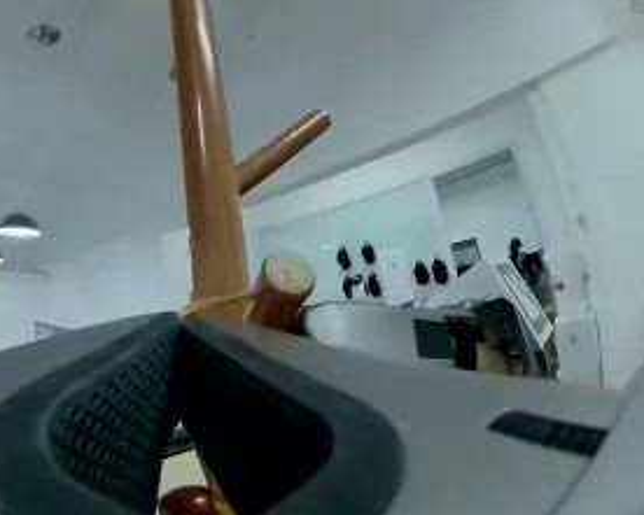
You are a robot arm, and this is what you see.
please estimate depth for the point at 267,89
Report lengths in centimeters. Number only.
254.3
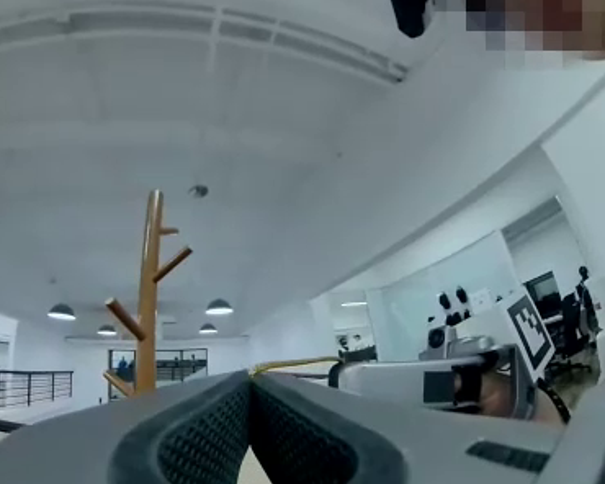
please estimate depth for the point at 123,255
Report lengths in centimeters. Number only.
401.8
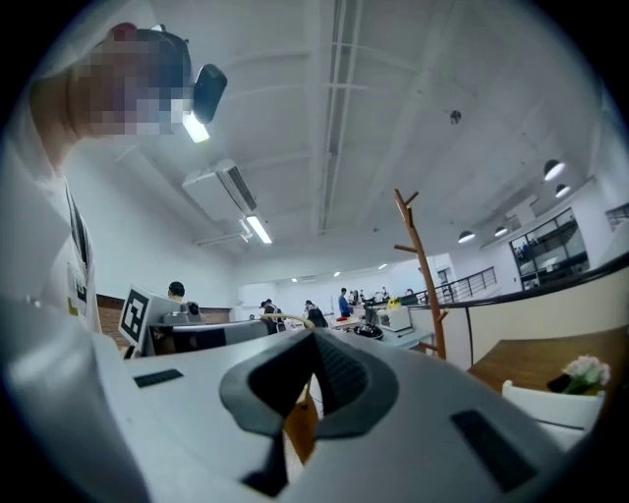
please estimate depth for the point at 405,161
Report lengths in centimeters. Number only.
252.6
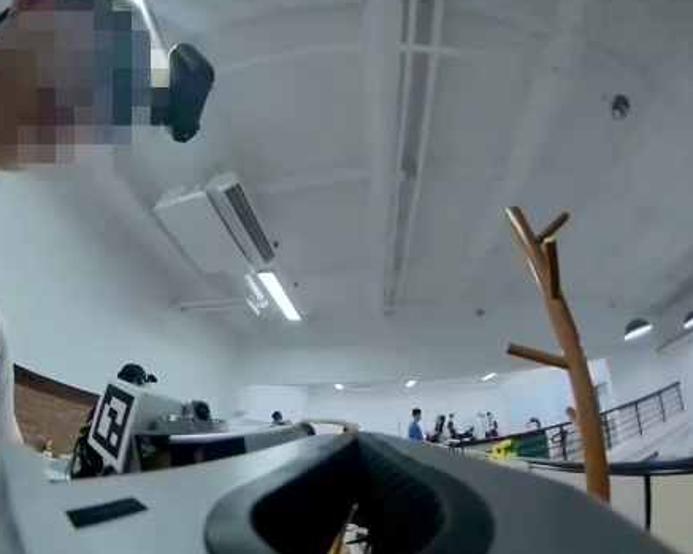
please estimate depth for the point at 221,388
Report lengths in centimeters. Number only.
370.1
